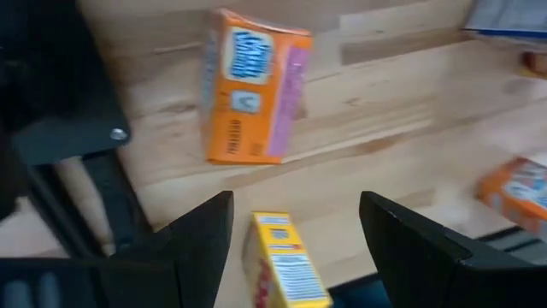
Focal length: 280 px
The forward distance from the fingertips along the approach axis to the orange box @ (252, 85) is 3 centimeters.
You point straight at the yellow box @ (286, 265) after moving 0 centimeters left and 12 centimeters down.
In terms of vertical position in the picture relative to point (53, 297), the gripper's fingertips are further up.
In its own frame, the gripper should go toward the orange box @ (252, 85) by 2 centimeters left and 4 centimeters up.
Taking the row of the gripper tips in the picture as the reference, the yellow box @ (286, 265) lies below it.
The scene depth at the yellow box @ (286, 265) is 25 centimeters.
